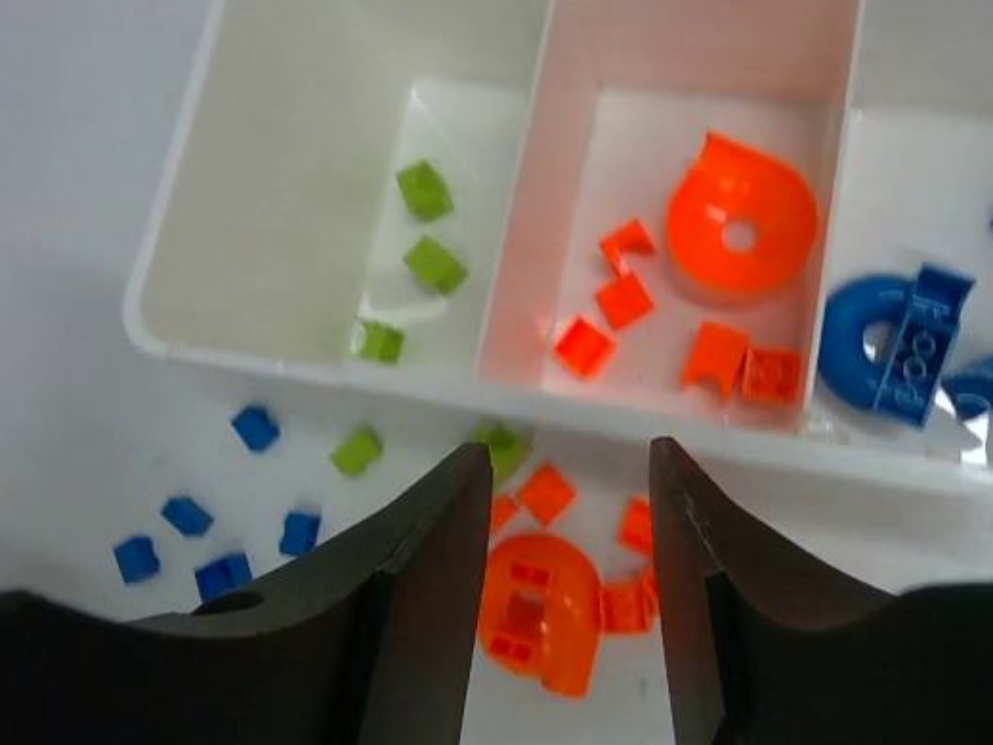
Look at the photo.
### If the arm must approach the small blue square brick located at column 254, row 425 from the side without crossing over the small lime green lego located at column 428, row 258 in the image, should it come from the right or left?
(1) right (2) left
(2)

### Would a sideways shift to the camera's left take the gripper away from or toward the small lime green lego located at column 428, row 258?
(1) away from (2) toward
(2)

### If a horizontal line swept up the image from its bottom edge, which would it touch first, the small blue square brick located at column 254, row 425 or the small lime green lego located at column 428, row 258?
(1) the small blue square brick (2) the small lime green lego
(1)

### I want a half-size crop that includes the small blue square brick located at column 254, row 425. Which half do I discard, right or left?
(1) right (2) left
(1)

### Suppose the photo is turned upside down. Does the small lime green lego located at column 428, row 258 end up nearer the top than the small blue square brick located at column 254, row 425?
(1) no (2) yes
(1)

